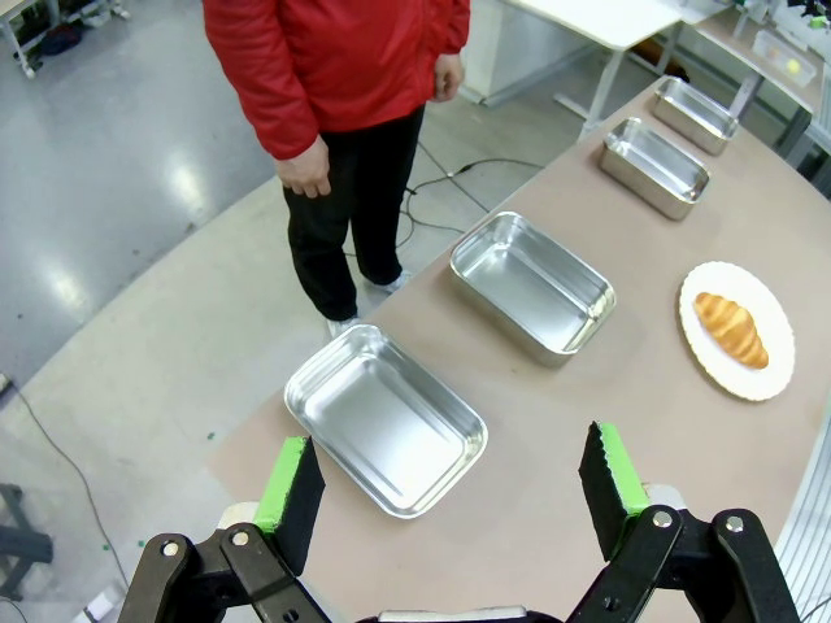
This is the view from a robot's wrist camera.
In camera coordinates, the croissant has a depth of 53.2 centimeters.
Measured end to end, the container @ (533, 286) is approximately 19.0 centimeters.
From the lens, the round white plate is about 60.4 centimeters away.
